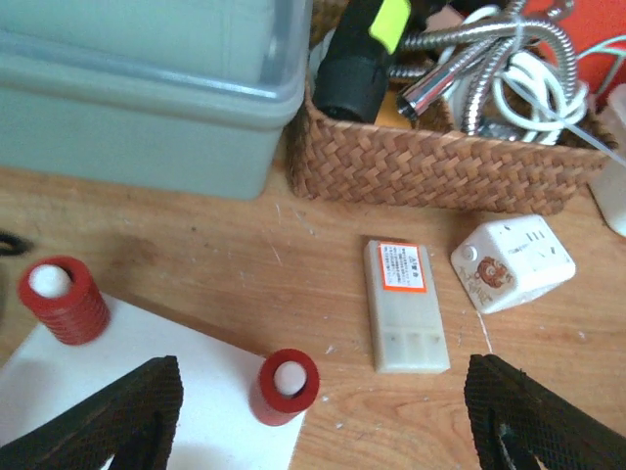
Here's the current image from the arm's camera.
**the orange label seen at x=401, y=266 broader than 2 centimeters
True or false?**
true

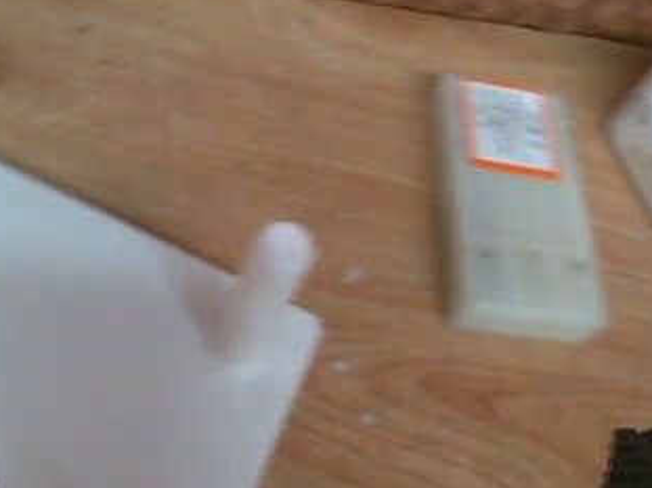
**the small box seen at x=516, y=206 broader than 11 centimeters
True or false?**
false

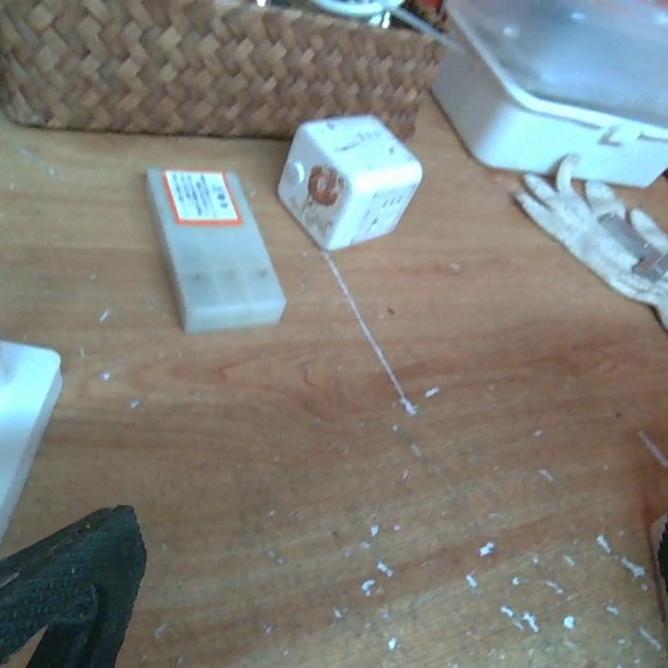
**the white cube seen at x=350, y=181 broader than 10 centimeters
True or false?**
false

